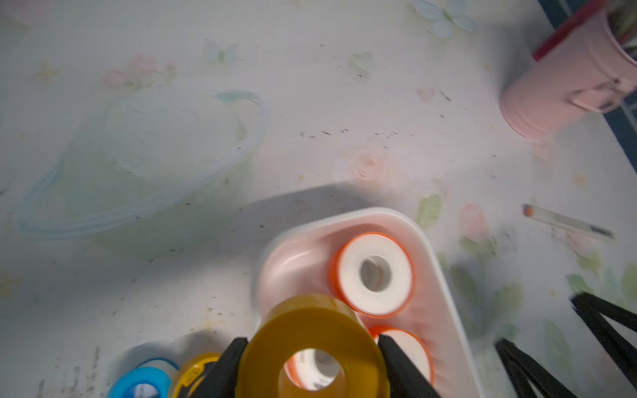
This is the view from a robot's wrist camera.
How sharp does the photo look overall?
It looks soft and somewhat blurry.
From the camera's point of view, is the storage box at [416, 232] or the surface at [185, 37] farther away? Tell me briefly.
The surface at [185, 37], it's more distant.
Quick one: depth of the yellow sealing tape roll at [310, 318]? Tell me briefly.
It's 0.080 m away.
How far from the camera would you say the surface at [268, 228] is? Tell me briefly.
Approximately 0.248 m.
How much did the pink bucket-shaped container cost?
Can't tell from the photo.
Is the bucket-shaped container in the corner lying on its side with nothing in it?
No, it has things in it.
